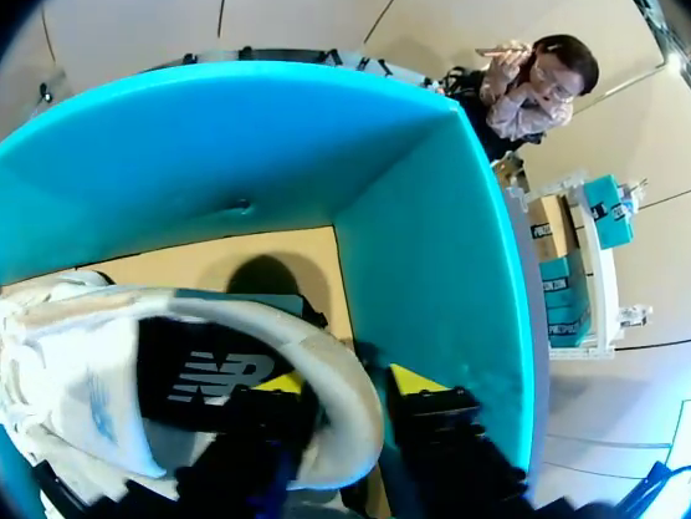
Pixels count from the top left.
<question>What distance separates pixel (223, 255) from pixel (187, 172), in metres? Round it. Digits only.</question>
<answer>0.09</answer>
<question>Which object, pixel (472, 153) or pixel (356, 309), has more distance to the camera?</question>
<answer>pixel (356, 309)</answer>
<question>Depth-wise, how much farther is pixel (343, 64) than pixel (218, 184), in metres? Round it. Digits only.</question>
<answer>1.22</answer>
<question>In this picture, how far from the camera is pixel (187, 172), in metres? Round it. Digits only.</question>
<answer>0.08</answer>
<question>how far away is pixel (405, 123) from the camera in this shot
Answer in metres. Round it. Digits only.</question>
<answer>0.08</answer>
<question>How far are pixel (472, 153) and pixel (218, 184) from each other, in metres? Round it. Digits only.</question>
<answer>0.10</answer>
